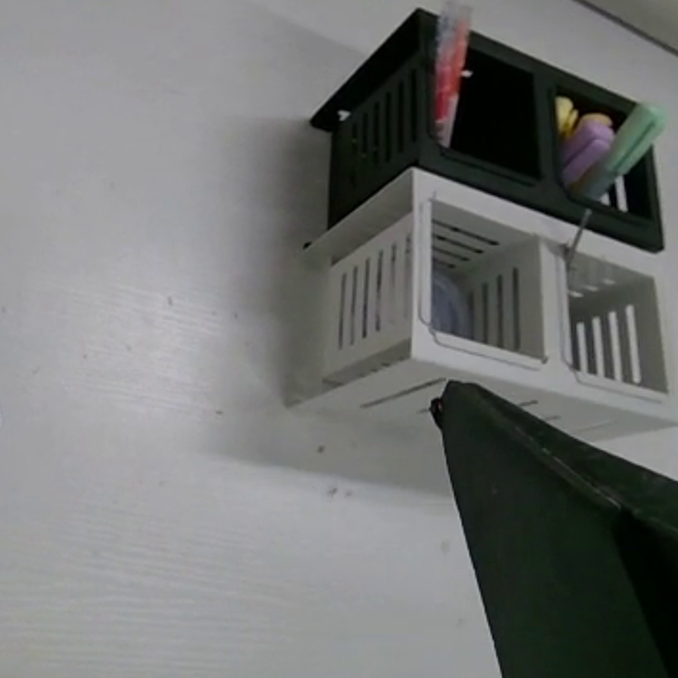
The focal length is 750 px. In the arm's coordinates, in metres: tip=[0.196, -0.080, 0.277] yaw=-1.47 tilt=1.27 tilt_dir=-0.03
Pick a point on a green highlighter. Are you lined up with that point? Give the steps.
Green highlighter: pixel (642, 131)
Where the gripper would land if lowered straight down: (18, 515)
Gap right in the picture ≈ 0.333 m
Gap up in the picture ≈ 0.231 m
Picture right, in the arm's axes = (cos(yaw), sin(yaw)) = (cos(-1.47), sin(-1.47)) = (0.101, -0.995)
Picture up, in the arm's axes = (-sin(yaw), cos(yaw)) = (0.995, 0.101)
Move = gap right · picture right + gap up · picture up = 0.333 · (0.101, -0.995) + 0.231 · (0.995, 0.101) = (0.263, -0.308) m
Goal = tip + move = (0.196, -0.080) + (0.263, -0.308) = (0.459, -0.388) m
Distance to move = √(0.263² + (-0.308)²) = 0.405 m
Lined up (within 0.02 m)? 0.405 ≥ 0.02, so no
